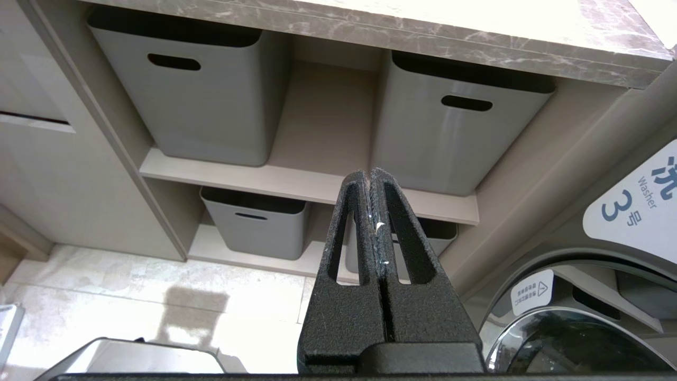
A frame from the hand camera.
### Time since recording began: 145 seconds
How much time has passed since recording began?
145 seconds have passed since recording began.

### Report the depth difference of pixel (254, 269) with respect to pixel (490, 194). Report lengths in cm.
Roughly 39.8 cm

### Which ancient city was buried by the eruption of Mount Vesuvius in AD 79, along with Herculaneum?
Pompeii

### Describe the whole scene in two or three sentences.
A dark gripper points down toward a pale tiled floor in what looks like a laundry area. Ahead of it, grey bins with cut-out handles sit on two levels of shelving under a marbled countertop. On the right is part of a front-loading machine with a round door and a label.

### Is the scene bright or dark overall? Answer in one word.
Bright

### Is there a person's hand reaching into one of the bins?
No, there isn't.

